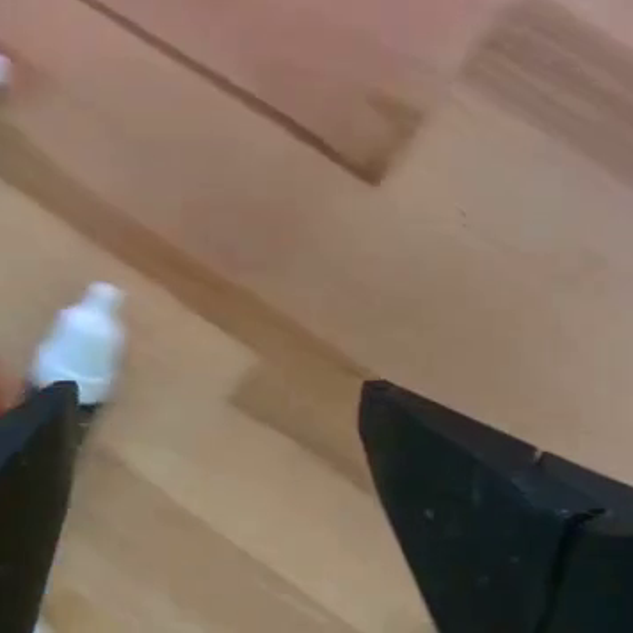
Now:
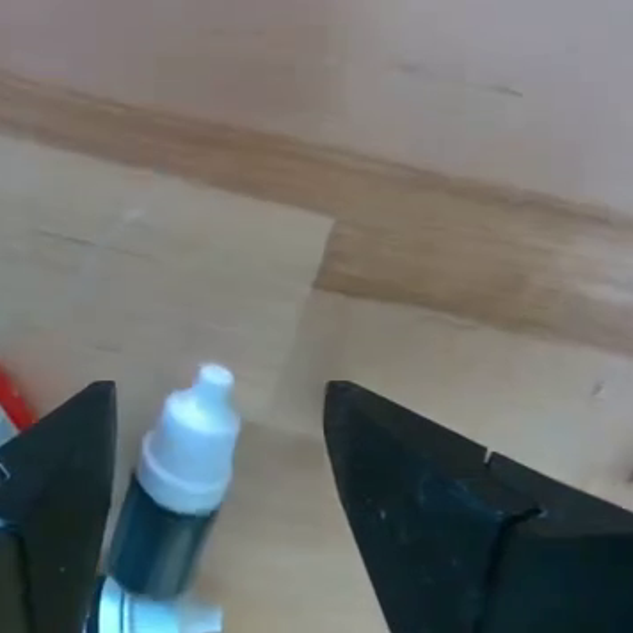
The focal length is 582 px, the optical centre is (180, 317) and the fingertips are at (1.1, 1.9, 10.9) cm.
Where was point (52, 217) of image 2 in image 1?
[63, 279]
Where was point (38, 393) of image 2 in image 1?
[7, 389]
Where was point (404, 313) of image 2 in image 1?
[287, 445]
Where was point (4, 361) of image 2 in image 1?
out of view
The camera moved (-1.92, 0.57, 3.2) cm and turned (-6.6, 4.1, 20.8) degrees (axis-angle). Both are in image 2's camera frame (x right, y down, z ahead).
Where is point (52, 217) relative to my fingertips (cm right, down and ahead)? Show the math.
Match in image 1: (63, 279)
Lens distortion: small
Without the rotation = (63, 279) rotated by (6.6, -4.1, -20.8) degrees = (0, 264)
Disparity in x = 0 - 52 = -52 px
Pixels from centre = 0 - 180 = -180 px
Depth = (focal length * move right - pixels from centre * move ahead) / disparity = (582 * (-1.92) - (-180) * 3.2) / (-52) = (-1117.44 - (-576)) / (-52) = -541.44 / (-52) = 10.4 cm
Right of the camera = (x - centre x) * depth / focal length = (52 - 180) * 10.4 / 582 = -2.3 cm
Down from the camera = (y - centre y) * depth / focal length = (217 - 317) * 10.4 / 582 = -1.8 cm
Offset = (right, down, depth) - fingertips = (-2.3, -1.8, 10.4) - (1.1, 1.9, 10.9) = (-3.4, -3.7, -0.5) cm
If I closed now, would that point be between the fingertips? no
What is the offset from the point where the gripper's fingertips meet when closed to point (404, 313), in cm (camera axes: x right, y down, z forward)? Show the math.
Match in image 1: (287, 445)
Lens distortion: small
Without the rotation = (287, 445) rotated by (6.6, -4.1, -20.8) degrees = (269, 339)
Disparity in x = 269 - 404 = -135 px
Pixels from centre = 269 - 180 = 89 px
Depth = (focal length * move right - pixels from centre * move ahead) / disparity = (582 * (-1.92) - 89 * 3.2) / (-135) = (-1117.44 - 284.8) / (-135) = -1402.24 / (-135) = 10.4 cm
Right of the camera = (x - centre x) * depth / focal length = (404 - 180) * 10.4 / 582 = 4.0 cm
Down from the camera = (y - centre y) * depth / focal length = (313 - 317) * 10.4 / 582 = -0.1 cm
Offset = (right, down, depth) - fingertips = (4.0, -0.1, 10.4) - (1.1, 1.9, 10.9) = (2.9, -2.0, -0.5) cm
If I closed now, would that point be between the fingertips? no
